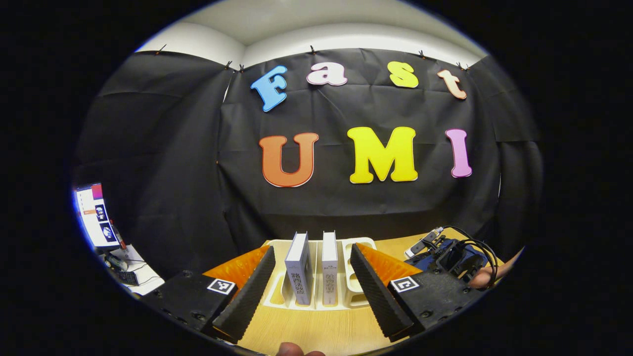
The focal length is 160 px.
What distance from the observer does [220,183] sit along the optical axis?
708mm

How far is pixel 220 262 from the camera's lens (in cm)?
61.6

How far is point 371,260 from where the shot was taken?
0.11 metres

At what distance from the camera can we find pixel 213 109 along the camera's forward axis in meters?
0.65

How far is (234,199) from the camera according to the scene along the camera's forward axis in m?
0.73

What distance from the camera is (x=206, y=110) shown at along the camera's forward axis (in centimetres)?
61.6

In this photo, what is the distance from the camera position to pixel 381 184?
0.65 meters

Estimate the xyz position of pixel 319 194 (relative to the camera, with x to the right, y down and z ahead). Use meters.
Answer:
(0.014, 0.077, 0.701)

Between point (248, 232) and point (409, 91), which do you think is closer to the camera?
point (409, 91)

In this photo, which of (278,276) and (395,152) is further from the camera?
(395,152)

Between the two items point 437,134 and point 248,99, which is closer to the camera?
point 437,134

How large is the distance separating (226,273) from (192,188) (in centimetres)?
71.0

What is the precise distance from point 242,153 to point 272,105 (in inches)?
12.55

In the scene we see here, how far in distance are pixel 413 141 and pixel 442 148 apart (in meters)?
0.18

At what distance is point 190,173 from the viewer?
564 mm

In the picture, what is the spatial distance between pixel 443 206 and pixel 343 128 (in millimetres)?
681

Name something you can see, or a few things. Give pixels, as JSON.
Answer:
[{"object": "bookshelf", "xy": [357, 284]}]

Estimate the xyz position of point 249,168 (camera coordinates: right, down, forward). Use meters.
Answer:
(-0.323, -0.062, 0.715)
